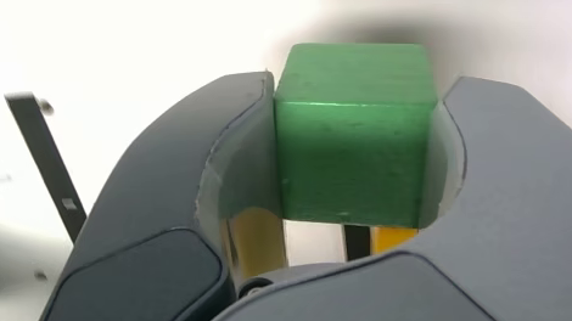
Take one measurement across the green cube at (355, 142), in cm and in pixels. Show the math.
Real size ≈ 4.9 cm
Endpoints: (355, 44), (355, 223)
Size in pixels = 223 - 44 = 179 px
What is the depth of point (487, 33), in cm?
23.2
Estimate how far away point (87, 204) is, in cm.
31.5
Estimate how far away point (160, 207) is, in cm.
8.1
